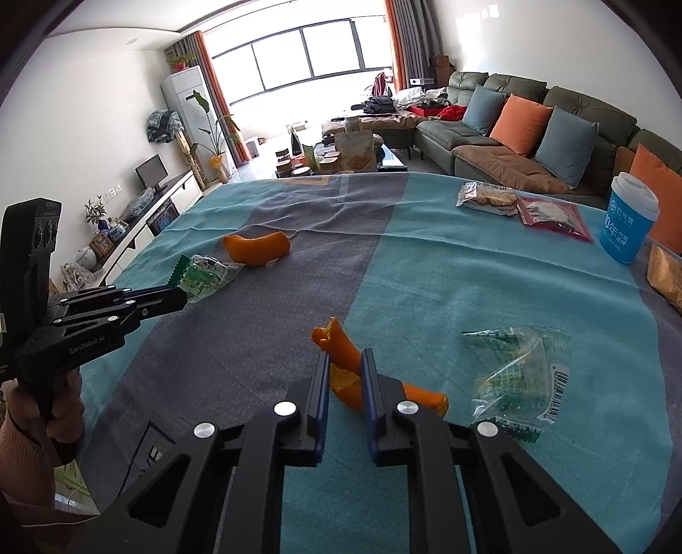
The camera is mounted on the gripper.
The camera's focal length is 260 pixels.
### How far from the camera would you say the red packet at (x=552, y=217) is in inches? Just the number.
7.3

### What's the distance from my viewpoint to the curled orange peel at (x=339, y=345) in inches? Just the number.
4.7

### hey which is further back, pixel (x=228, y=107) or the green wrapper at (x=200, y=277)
pixel (x=228, y=107)

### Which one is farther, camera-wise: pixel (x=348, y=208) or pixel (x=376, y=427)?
pixel (x=348, y=208)

